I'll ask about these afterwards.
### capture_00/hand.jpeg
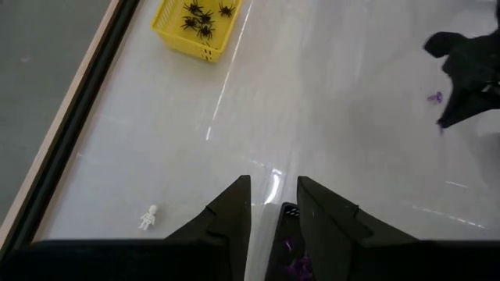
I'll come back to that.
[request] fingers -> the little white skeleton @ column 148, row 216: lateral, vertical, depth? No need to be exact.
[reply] 16 cm left, then 16 cm down, then 20 cm forward
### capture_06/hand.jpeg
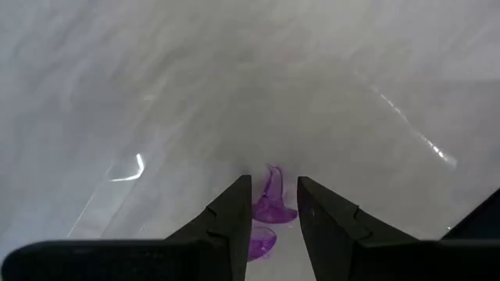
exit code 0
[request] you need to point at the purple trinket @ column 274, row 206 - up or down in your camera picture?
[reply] Down
